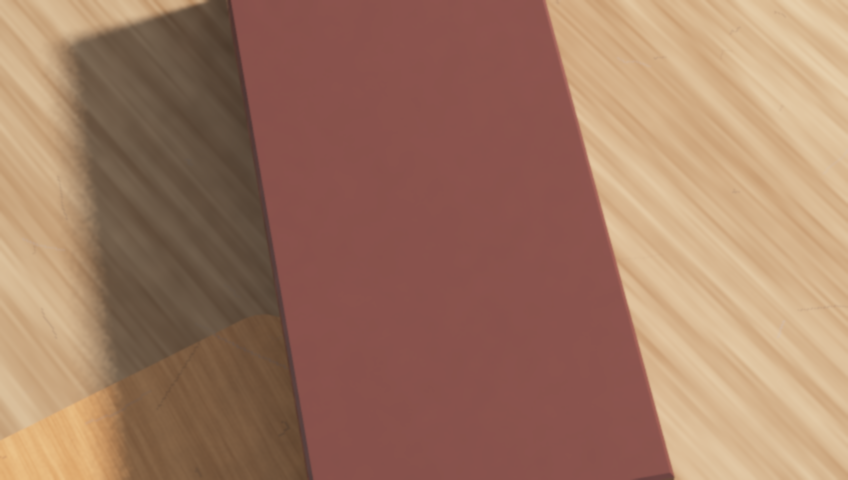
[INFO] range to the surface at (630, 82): 482 mm.
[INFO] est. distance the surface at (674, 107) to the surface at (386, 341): 108 mm.
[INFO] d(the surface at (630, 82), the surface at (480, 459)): 123 mm.
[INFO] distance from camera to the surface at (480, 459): 399 mm.
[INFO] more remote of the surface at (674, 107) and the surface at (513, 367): The surface at (674, 107).
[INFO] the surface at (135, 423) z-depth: 438 mm.
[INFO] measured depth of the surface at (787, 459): 432 mm.
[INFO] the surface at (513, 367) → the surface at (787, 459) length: 68 mm.
